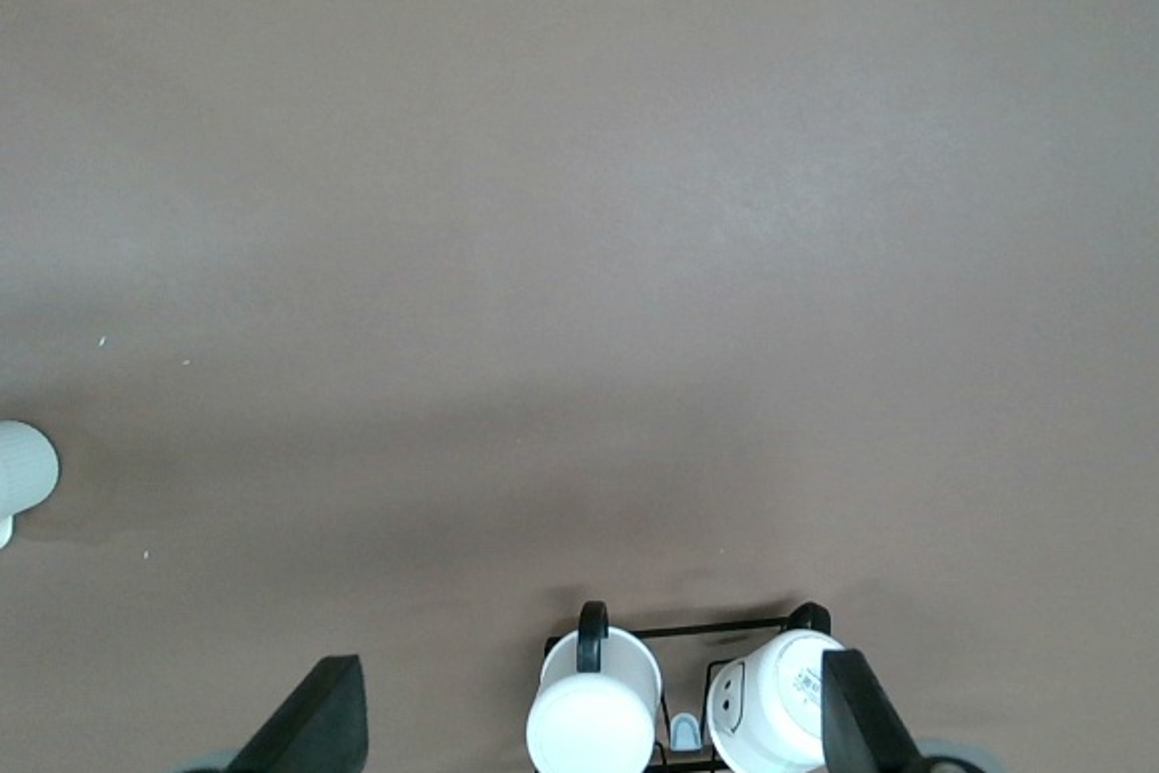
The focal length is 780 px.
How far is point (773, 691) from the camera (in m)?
0.514
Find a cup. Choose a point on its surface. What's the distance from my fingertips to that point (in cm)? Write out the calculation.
Where the fingertips would meet: at (594, 665), depth ≈ 16.4 cm
Cup: at (589, 729), depth ≈ 52.7 cm
Forward = object depth - fingertip depth = 52.7 - 16.4 = 36.3 cm
Right of the fingertips ≈ -2.8 cm
Down from the fingertips ≈ 17.7 cm
Total distance = √(forward² + right² + down²) = √(36.3² + (-2.8)² + 17.7²) = 40.5 cm
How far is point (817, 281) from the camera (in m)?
0.620
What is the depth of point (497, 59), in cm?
59.9
